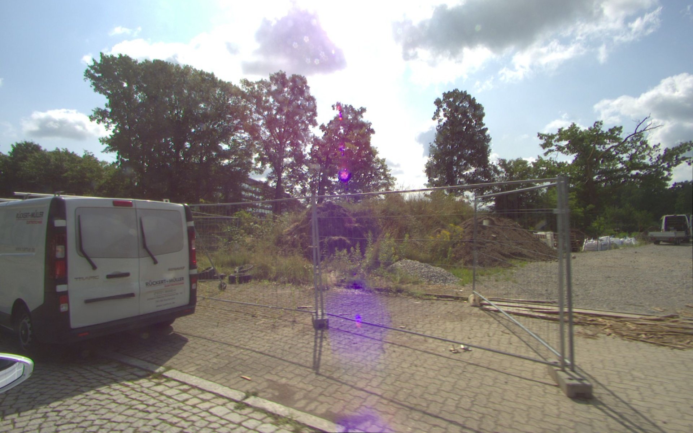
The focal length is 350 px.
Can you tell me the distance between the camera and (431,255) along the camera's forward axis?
1209 centimetres

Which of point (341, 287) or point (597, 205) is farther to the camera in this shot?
point (597, 205)

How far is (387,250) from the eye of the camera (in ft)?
34.6

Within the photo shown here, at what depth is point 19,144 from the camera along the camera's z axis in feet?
254

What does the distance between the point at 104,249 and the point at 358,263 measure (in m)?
6.52

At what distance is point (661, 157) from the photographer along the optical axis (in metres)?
49.1

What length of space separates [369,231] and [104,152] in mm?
59847

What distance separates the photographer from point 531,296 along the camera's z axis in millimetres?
7631

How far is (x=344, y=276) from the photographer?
9246 millimetres

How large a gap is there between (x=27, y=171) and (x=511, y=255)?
8770cm

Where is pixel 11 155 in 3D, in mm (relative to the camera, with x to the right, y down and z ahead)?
(-73328, -14202, 77466)

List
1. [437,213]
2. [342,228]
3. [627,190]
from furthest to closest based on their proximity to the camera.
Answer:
[627,190], [437,213], [342,228]

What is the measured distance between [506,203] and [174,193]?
49.9 meters

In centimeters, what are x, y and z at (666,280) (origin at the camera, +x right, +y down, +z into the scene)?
(867, 151, 960)

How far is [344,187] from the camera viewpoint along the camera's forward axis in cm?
5410

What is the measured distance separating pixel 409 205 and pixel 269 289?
349 inches

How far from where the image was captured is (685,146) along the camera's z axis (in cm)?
4308

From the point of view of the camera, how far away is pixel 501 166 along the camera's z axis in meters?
50.7

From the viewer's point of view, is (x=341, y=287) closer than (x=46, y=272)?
No

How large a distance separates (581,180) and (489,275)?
51.0 metres

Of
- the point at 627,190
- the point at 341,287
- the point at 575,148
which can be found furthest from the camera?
the point at 575,148

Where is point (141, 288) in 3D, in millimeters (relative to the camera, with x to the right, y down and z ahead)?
(-2697, 829, 4650)
